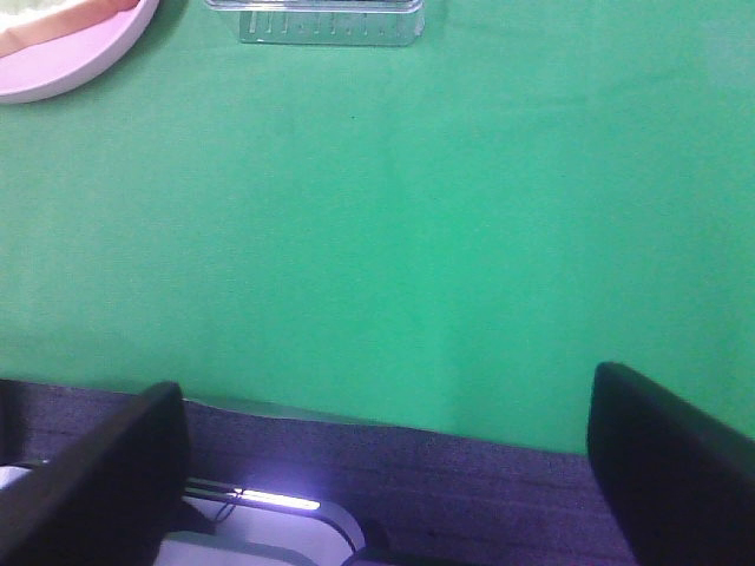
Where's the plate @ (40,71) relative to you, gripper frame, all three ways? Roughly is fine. 216 millimetres to the left, 49 millimetres up, 316 millimetres forward
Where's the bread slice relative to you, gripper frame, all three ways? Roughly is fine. 219 millimetres to the left, 79 millimetres up, 319 millimetres forward
